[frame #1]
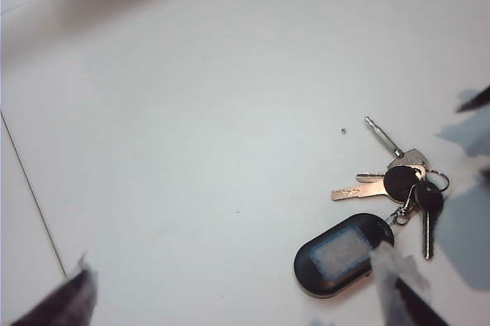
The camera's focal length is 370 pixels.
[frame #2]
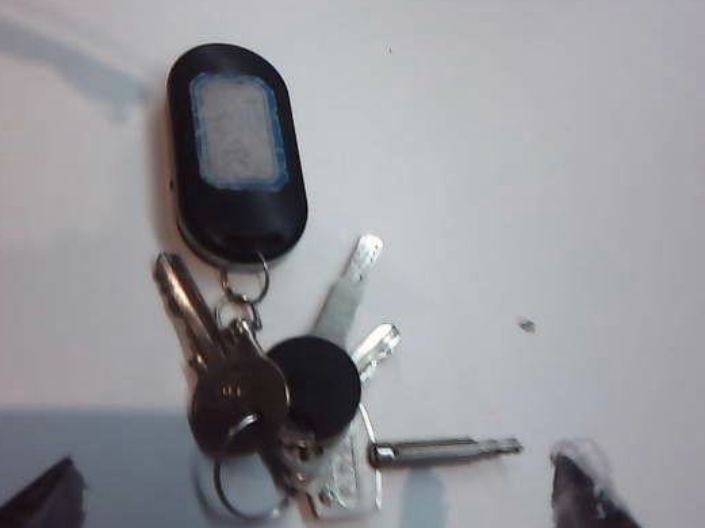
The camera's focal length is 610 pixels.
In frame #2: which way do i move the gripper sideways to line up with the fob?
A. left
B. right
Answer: A. left
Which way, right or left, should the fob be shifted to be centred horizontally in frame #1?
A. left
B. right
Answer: A. left
